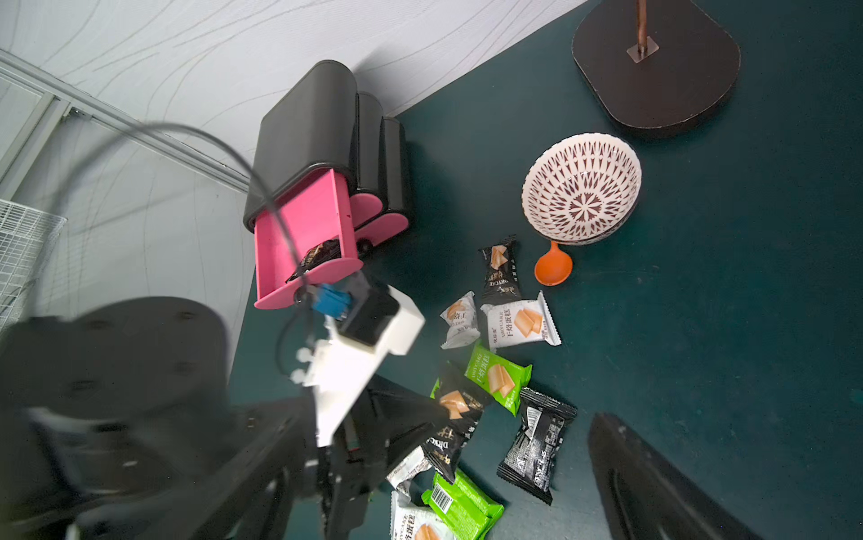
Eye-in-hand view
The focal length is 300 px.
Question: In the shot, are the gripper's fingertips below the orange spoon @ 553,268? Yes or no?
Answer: Yes.

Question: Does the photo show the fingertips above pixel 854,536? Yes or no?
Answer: Yes.

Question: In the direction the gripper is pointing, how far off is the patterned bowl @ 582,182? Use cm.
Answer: Roughly 28.7cm ahead of the tips.

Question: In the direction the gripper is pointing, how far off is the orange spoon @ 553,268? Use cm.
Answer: Roughly 24.9cm ahead of the tips.

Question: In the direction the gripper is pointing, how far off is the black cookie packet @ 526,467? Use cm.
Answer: Roughly 12.2cm ahead of the tips.

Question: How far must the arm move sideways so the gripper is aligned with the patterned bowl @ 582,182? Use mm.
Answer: 162mm right or so.

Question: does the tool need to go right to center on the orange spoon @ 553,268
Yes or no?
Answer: yes

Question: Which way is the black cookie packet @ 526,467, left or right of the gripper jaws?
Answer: Right, as far as I can tell.

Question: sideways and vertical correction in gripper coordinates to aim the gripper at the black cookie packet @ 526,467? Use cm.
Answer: The gripper should go 8.5cm right and 21.3cm down.

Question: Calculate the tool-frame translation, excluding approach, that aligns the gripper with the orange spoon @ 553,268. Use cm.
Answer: Shift 13.0cm right and 7.3cm down.

